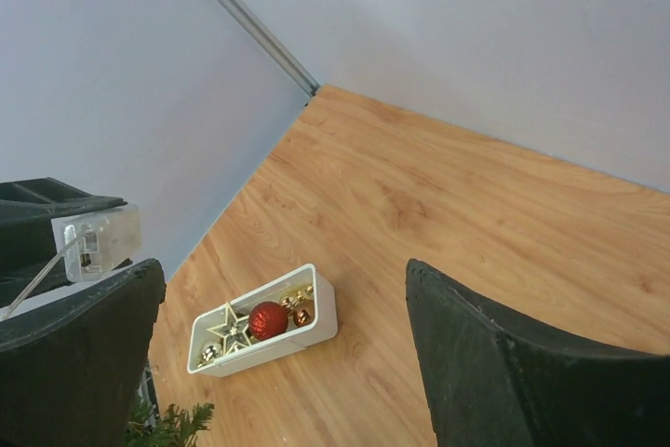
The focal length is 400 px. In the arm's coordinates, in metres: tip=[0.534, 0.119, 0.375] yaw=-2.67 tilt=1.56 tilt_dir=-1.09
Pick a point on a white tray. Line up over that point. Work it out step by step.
White tray: at (299, 337)
Going straight down, the gripper lands at: (522, 432)
Gap right in the image ≈ -0.231 m
Gap up in the image ≈ 0.138 m
Image right, in the arm's axes = (cos(yaw), sin(yaw)) = (cos(-2.67), sin(-2.67)) = (-0.891, -0.454)
Image up, in the arm's axes = (-sin(yaw), cos(yaw)) = (0.454, -0.891)
Move = gap right × image right + gap up × image up = -0.231 × (-0.891, -0.454) + 0.138 × (0.454, -0.891) = (0.268, -0.018) m
New position = tip + move = (0.534, 0.119) + (0.268, -0.018) = (0.802, 0.101) m
Length of the move = √(0.268² + (-0.018)²) = 0.269 m
Lined up to begin with (within 0.02 m)? 0.269 ≥ 0.02, so no
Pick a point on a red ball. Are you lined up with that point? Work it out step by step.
Red ball: at (269, 320)
Going straight down, the gripper lands at: (522, 432)
Gap right in the image ≈ -0.263 m
Gap up in the image ≈ 0.162 m
Image right, in the arm's axes = (cos(yaw), sin(yaw)) = (cos(-2.67), sin(-2.67)) = (-0.891, -0.454)
Image up, in the arm's axes = (-sin(yaw), cos(yaw)) = (0.454, -0.891)
Move = gap right × image right + gap up × image up = -0.263 × (-0.891, -0.454) + 0.162 × (0.454, -0.891) = (0.308, -0.025) m
New position = tip + move = (0.534, 0.119) + (0.308, -0.025) = (0.842, 0.094) m
Length of the move = √(0.308² + (-0.025)²) = 0.309 m
Lined up (within 0.02 m)? 0.309 ≥ 0.02, so no
